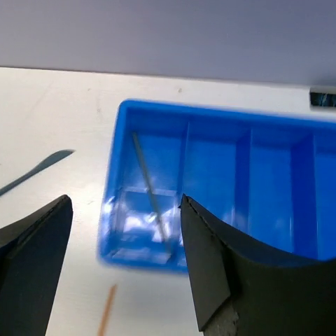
Operator: my fingertips and the dark knife at (15, 183): how far apart? Tell me briefly.
Robot: 0.313 metres, roughly.
